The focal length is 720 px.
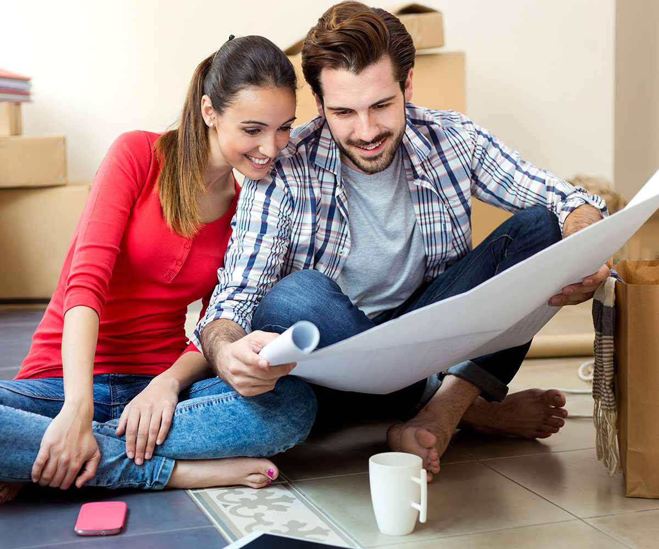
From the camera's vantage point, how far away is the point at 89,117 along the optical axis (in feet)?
10.0

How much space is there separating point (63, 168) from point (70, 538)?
2.19 m

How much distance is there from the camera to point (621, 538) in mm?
864

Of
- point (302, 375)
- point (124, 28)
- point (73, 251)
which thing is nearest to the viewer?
point (302, 375)

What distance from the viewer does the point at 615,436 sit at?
1.06 meters

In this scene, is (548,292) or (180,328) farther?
(180,328)

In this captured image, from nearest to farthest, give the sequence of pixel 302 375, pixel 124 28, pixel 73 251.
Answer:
pixel 302 375 < pixel 73 251 < pixel 124 28

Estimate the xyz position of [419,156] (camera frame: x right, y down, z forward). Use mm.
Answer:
(158, -207, 1264)

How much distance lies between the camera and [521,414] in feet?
4.14

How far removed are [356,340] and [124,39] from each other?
2620 mm

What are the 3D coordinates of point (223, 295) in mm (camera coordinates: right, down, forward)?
(-165, 32, 1121)

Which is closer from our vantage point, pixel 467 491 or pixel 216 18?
pixel 467 491

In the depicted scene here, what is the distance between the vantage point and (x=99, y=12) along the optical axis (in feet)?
9.87

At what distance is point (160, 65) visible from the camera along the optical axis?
3.04 meters

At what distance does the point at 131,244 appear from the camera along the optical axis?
45.4 inches

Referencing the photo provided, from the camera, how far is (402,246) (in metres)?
1.27

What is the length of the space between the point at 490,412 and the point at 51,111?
248 cm

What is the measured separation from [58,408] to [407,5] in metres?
1.88

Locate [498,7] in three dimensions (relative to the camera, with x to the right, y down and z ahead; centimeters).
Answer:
(71, -112, 303)

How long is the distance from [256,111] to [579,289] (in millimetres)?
554

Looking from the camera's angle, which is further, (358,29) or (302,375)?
(358,29)

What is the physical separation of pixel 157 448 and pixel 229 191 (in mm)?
458

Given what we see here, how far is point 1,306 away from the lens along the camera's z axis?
2938 mm
